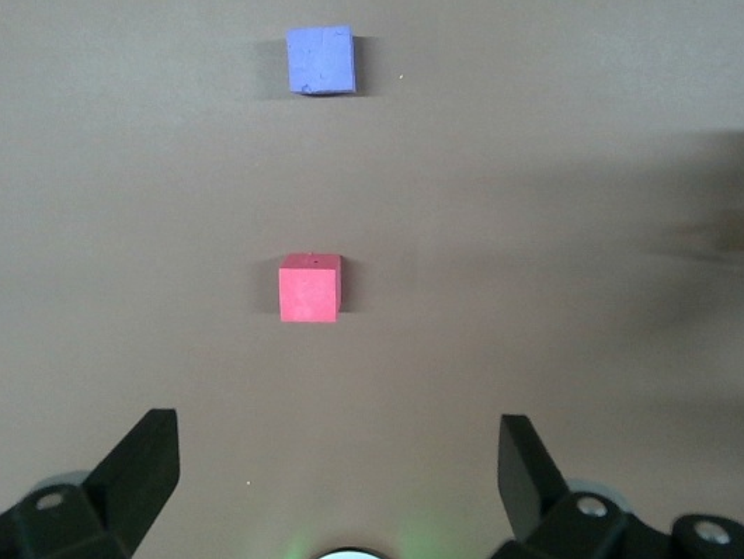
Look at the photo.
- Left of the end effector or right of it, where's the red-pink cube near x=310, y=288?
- Left.
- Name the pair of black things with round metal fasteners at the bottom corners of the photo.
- gripper fingers
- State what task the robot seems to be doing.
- picking up or stacking blocks
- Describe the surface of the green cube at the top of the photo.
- The cube at the top is blue, not green, and its surface looks slightly scuffed.
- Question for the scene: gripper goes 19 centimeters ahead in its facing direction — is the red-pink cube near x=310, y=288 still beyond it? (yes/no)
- Yes.
